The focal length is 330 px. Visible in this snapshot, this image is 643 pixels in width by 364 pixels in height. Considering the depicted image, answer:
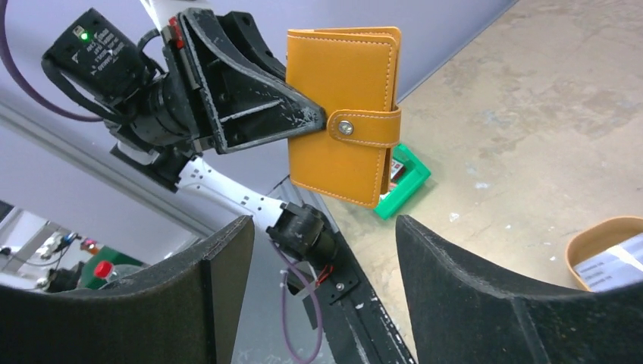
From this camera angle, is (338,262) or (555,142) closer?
(555,142)

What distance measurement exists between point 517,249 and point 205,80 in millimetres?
451

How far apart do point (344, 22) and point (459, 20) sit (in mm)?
298

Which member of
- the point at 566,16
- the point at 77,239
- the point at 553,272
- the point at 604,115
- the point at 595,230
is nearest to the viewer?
the point at 595,230

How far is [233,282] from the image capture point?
11.5cm

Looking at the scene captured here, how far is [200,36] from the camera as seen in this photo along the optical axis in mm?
217

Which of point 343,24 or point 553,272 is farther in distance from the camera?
point 343,24

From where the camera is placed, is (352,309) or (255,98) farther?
(352,309)

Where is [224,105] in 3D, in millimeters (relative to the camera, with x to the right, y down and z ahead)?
(-74, -59, 235)

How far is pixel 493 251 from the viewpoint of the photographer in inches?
18.78

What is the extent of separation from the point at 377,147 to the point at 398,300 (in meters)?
0.390

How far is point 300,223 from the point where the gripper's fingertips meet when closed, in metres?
0.401

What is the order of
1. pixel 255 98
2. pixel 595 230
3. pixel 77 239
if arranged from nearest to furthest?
pixel 255 98
pixel 595 230
pixel 77 239

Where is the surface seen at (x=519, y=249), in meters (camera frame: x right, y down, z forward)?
(0.269, 0.087, 0.457)

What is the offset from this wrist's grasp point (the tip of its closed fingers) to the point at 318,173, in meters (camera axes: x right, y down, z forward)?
(-0.005, -0.025, 0.077)

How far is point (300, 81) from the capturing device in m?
0.210

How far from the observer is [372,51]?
0.585ft

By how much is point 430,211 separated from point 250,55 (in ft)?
1.422

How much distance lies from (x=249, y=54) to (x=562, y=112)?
531mm

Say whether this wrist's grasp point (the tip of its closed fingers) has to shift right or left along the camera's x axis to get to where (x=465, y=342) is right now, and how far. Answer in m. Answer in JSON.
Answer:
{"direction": "right", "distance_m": 0.033}

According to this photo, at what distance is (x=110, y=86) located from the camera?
26.2 centimetres

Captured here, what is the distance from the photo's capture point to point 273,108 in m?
0.223

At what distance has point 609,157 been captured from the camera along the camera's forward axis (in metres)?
0.455

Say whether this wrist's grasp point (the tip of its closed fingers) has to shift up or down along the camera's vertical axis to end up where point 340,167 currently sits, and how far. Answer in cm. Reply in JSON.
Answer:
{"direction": "up", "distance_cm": 2.8}

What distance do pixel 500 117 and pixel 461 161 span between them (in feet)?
0.360

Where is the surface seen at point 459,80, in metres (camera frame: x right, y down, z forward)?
(0.287, -0.234, 0.712)

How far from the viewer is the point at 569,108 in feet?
1.733
